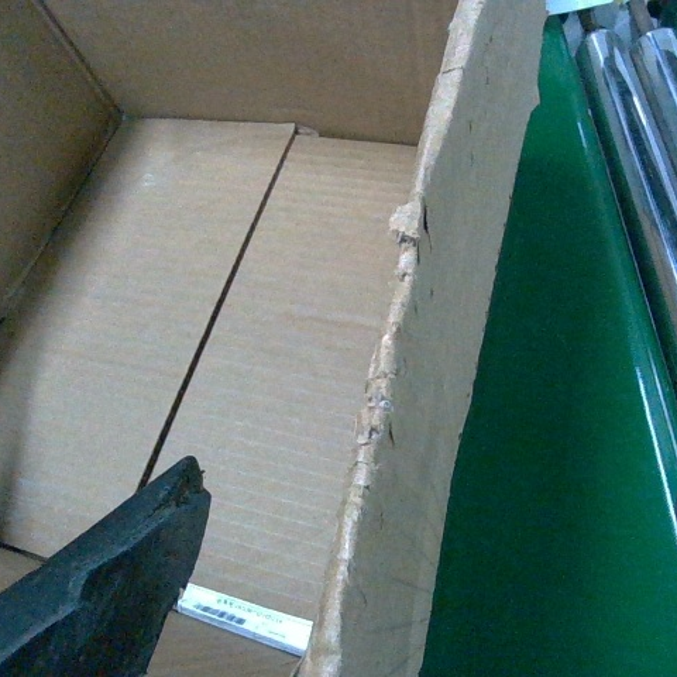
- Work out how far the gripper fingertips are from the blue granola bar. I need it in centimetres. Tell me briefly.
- I don't see any blue granola bar in this image.
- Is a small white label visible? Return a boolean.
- true
